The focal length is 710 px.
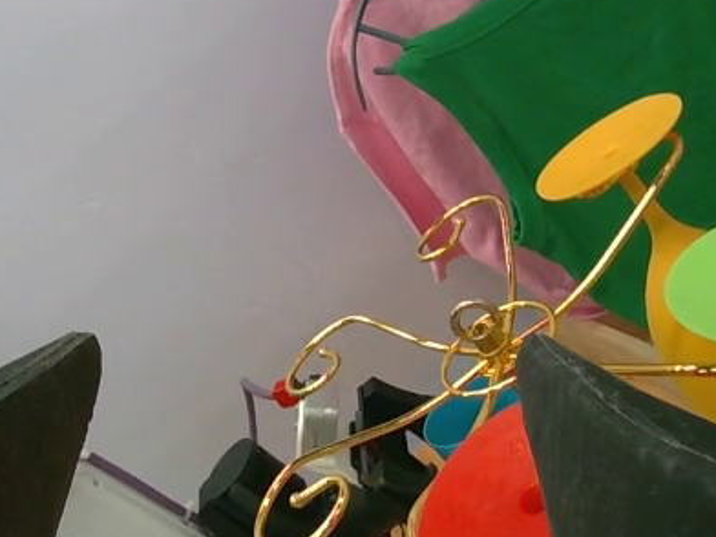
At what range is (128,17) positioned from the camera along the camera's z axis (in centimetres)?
77.0

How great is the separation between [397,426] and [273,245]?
380 mm

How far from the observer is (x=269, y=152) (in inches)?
33.06

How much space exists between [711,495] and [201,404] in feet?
2.762

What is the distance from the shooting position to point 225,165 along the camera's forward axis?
0.829 meters

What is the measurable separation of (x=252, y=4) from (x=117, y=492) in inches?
21.61

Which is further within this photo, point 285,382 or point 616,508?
point 285,382

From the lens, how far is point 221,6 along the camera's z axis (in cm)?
79.4

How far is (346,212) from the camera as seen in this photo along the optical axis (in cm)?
87.8

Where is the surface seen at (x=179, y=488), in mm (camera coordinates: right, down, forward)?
(-224, 275, 884)

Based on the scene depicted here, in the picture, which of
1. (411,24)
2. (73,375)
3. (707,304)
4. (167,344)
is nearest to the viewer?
(73,375)

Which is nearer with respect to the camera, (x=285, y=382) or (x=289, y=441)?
(x=285, y=382)

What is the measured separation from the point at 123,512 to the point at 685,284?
1.442 feet

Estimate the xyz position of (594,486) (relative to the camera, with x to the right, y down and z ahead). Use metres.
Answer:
(0.036, 0.033, 0.109)

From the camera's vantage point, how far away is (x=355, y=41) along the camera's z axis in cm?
59.2

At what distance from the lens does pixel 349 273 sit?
0.895 metres

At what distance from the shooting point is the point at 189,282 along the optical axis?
84.3 cm

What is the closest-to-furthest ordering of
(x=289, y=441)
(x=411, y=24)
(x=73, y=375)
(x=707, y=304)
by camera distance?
(x=73, y=375) → (x=707, y=304) → (x=411, y=24) → (x=289, y=441)

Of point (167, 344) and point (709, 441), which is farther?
point (167, 344)

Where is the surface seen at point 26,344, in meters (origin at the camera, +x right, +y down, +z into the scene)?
(-0.382, 0.087, 0.804)

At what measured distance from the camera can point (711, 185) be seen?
595 mm

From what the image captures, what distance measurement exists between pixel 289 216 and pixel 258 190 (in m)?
0.049

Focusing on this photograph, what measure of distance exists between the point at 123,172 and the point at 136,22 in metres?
0.166
